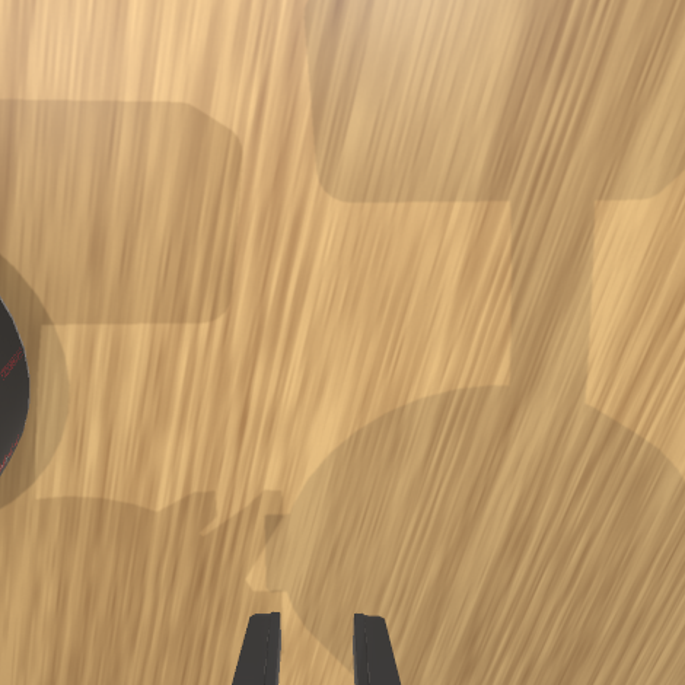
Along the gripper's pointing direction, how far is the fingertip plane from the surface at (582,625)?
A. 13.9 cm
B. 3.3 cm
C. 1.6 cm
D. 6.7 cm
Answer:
D.
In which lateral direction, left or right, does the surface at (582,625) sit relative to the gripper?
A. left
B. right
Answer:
B.
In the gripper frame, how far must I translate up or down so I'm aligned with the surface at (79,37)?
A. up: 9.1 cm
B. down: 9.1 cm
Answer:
A.
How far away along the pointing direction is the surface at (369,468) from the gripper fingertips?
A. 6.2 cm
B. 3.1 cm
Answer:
A.
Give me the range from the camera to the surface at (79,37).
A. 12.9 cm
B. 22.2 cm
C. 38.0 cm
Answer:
A.
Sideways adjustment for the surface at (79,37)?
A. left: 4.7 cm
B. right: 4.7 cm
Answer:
A.
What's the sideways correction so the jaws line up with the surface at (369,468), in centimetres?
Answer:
right: 1.3 cm
